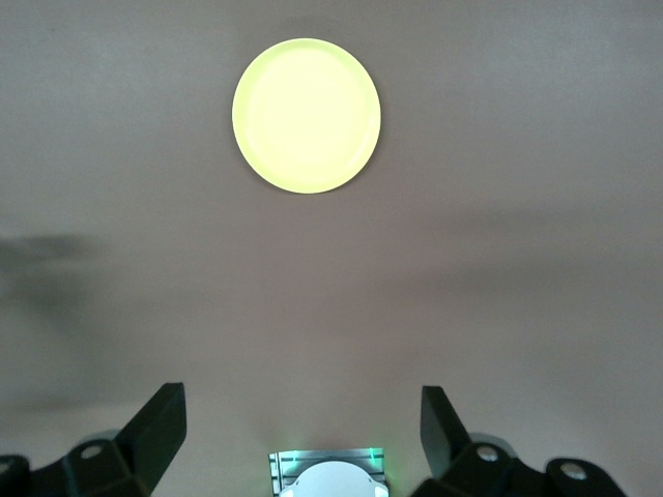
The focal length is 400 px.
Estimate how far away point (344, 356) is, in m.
0.62
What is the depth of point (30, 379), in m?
0.62
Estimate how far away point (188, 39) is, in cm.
48.6
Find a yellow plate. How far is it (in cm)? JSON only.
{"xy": [306, 114], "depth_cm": 51.0}
